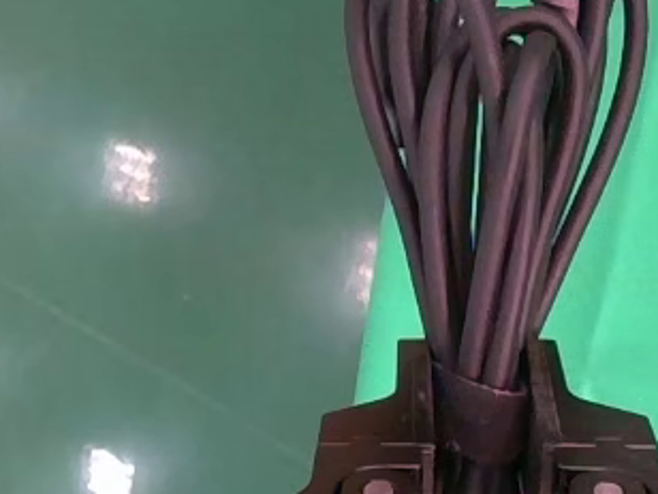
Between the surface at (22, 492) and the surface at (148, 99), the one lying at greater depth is the surface at (22, 492).
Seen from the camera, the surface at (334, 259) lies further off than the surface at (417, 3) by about 27.9 centimeters.
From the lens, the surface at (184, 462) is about 52.3 centimeters away.
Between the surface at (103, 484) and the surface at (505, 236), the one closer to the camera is the surface at (505, 236).
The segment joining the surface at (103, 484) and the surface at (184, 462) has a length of 8.4 centimeters.
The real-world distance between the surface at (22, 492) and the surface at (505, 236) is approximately 57.8 centimeters.
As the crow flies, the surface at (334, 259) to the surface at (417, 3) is 28.3 centimeters.
